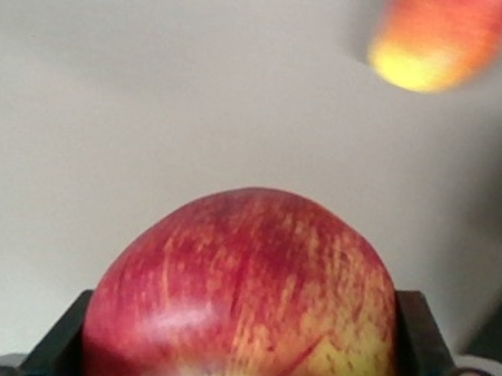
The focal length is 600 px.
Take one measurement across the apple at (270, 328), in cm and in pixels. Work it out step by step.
Actual size: about 6.7 cm
Opposite edges: (84, 328), (394, 328)
Size in pixels = 394 - 84 = 310 px
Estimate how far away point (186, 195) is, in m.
0.423
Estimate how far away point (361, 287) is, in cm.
12.9
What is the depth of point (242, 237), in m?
0.127
